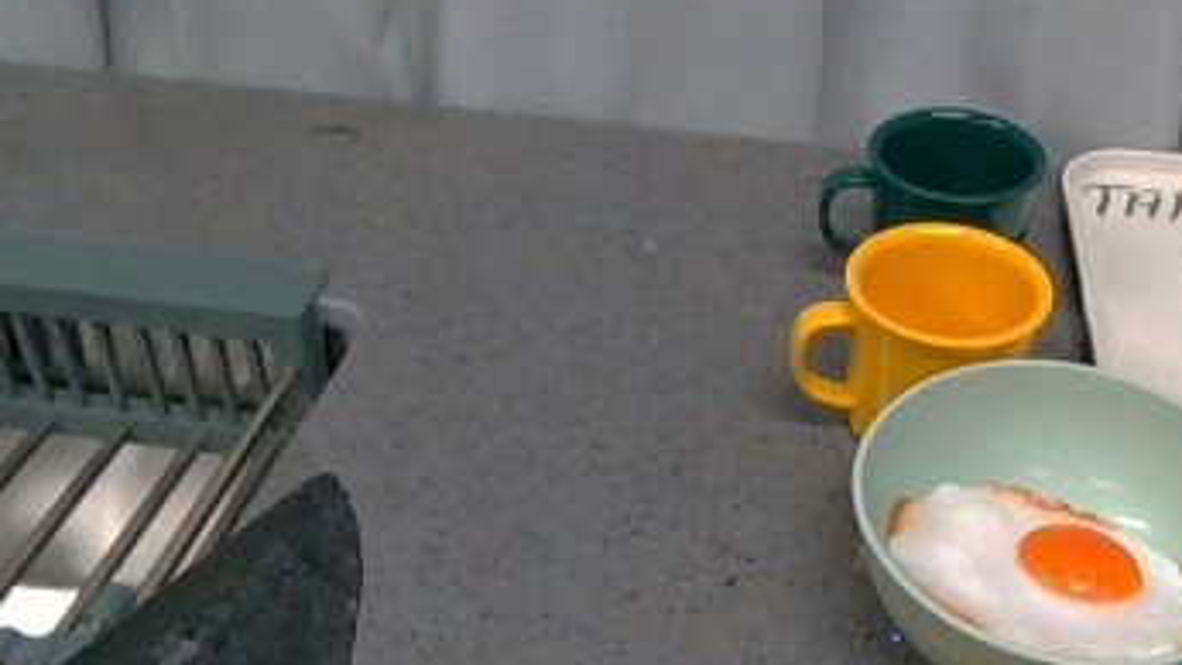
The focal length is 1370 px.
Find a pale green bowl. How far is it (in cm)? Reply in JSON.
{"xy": [1087, 437], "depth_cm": 47.9}
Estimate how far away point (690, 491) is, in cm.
49.8
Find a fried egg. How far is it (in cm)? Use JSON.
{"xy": [1019, 563], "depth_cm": 43.9}
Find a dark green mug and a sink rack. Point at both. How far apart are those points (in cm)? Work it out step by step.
Dark green mug: pixel (937, 162), depth ≈ 60.6 cm
Sink rack: pixel (66, 413), depth ≈ 61.2 cm
Offset across the image ≈ 40.6 cm
Depth offset = 61.2 - 60.6 = 0.6 cm
Straight-line distance = sqrt(offset across the image^2 + depth offset^2) = sqrt(40.6^2 + 0.6^2) = 40.6 cm
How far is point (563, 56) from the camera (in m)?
0.716
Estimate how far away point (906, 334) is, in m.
0.471
